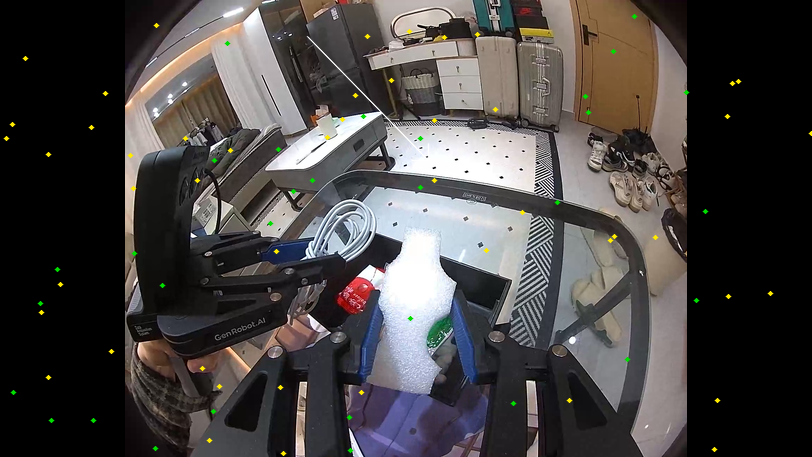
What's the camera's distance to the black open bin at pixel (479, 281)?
Somewhere near 0.200 m.

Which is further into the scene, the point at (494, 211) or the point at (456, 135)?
I think the point at (456, 135).

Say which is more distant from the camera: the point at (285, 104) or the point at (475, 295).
the point at (285, 104)

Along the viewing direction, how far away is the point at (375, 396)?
0.192 m or so.

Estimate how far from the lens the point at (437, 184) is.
Depth: 0.408 m.

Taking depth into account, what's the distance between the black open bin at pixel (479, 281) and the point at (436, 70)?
Roughly 2.025 m in a straight line.

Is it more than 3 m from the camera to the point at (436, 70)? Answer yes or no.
no

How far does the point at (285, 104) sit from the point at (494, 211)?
They're about 3.140 m apart.

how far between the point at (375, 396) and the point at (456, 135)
1.600 m

